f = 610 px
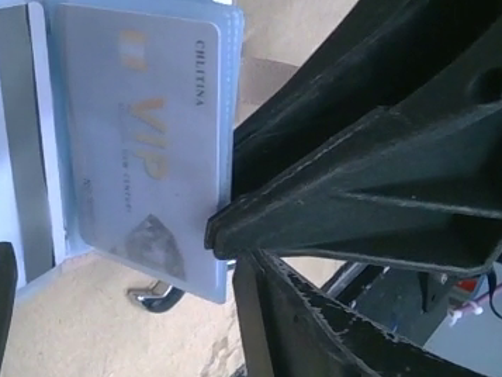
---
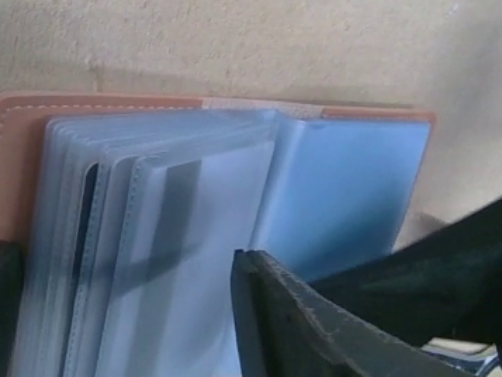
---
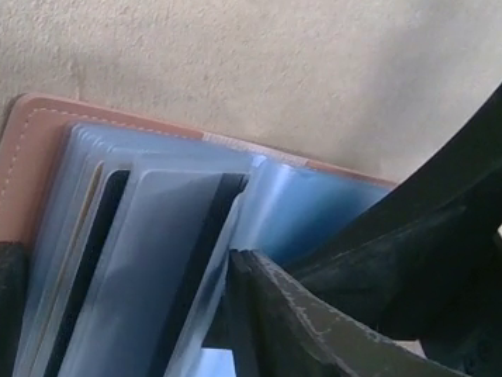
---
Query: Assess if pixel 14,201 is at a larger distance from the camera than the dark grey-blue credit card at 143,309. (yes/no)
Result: no
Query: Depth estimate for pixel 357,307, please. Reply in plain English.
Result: The camera is 19.3cm from pixel 357,307.
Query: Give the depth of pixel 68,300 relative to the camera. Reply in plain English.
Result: 14.5cm or so.
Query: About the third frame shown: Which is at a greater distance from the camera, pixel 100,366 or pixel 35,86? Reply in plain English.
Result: That's pixel 100,366.
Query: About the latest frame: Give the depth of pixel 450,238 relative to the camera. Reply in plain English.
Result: Pixel 450,238 sits about 18.2cm away.
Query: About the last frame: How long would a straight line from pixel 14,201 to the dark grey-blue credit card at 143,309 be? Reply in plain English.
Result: ~4.7cm
